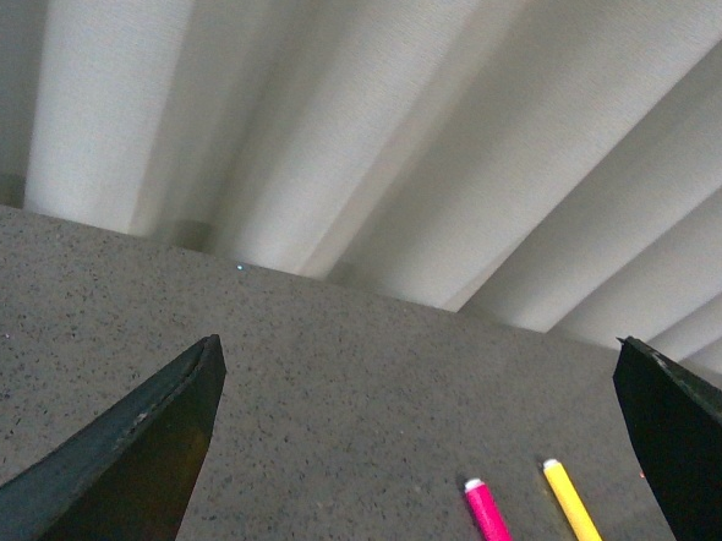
Give me the depth of the pink pen. Measure in mm.
327 mm
Lateral shift needed to align the end effector with the pink pen? Measure in mm.
Right by 70 mm
Up or down in my own frame, to aim at the pink pen?
Down
